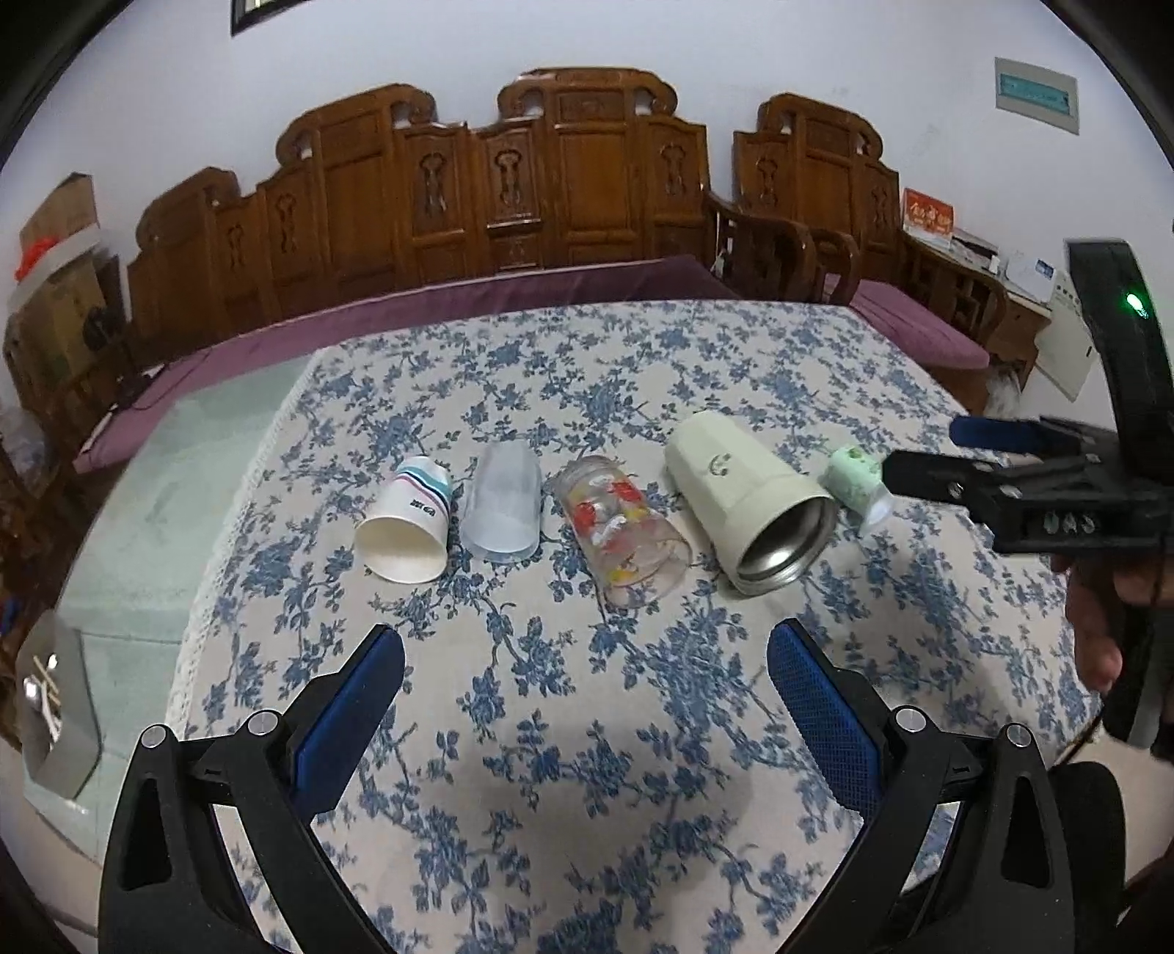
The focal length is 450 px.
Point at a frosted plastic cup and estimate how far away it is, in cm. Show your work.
Location: (503, 505)
Edges: (498, 563), (503, 442)
Size in pixels = sqrt((503 - 498)^2 + (563 - 442)^2) = 121 px
Real size: about 9.5 cm
Distance = focal length * real size / size in pixels = 450 * 9.5 / 121 = 35.3 cm
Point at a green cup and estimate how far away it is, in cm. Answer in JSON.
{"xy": [850, 478], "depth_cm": 34.3}
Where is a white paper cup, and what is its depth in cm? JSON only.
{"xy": [401, 538], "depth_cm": 30.1}
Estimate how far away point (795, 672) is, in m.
0.098
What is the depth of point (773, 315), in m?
0.678
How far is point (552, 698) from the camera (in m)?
0.266
